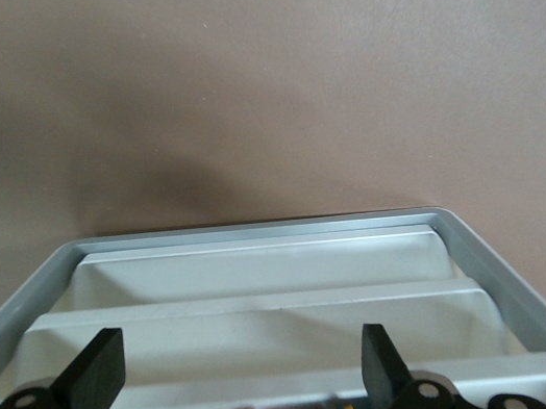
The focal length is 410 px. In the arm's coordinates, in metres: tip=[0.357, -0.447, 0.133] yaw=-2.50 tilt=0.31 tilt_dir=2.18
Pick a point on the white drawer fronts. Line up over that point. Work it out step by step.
White drawer fronts: at (247, 330)
Going straight down, the gripper lands at: (257, 197)
Gap right in the picture ≈ -0.002 m
Gap up in the picture ≈ -0.024 m
Picture right, in the arm's axes = (cos(yaw), sin(yaw)) = (cos(-2.50), sin(-2.50)) = (-0.801, -0.598)
Picture up, in the arm's axes = (-sin(yaw), cos(yaw)) = (0.598, -0.801)
Move = gap right × picture right + gap up × picture up = -0.002 × (-0.801, -0.598) + (-0.024) × (0.598, -0.801) = (-0.013, 0.020) m
Goal = tip + move = (0.357, -0.447) + (-0.013, 0.020) = (0.344, -0.427) m
Distance to move = √((-0.013)² + 0.020²) = 0.024 m
Lined up to begin with (within 0.02 m)? 0.024 ≥ 0.02, so no
